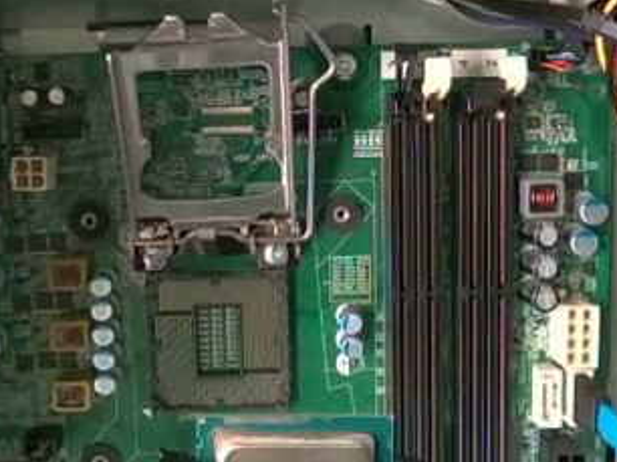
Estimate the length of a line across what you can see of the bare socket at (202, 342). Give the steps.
Physical size ≈ 4.0 cm
Edges: (154, 344), (289, 339)
Size in pixels = √((289 - 154)² + (344 - 339)²) = 135 px
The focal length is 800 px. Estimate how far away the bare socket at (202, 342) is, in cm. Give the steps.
Depth = focal length · physical size / size in pixels = 800 · 4.0 / 135 = 23.7 cm
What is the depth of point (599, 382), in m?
0.237
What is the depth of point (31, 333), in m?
0.240
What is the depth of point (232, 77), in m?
0.233
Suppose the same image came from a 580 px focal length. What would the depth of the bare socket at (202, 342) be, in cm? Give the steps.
Depth = focal length · physical size / size in pixels = 580 · 4.0 / 135 = 17.2 cm
